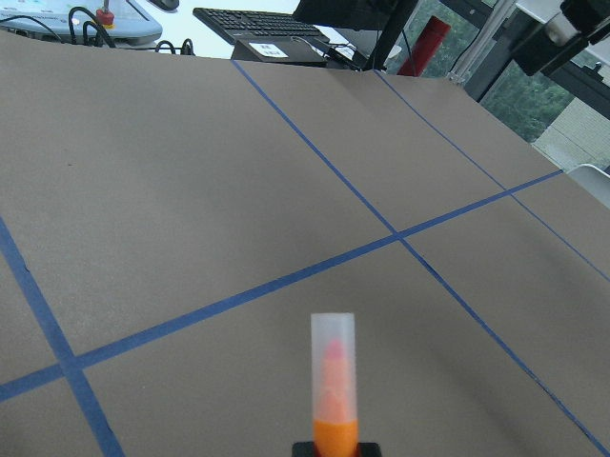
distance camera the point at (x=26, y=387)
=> Maybe 260 millimetres.
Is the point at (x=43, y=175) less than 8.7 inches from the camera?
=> No
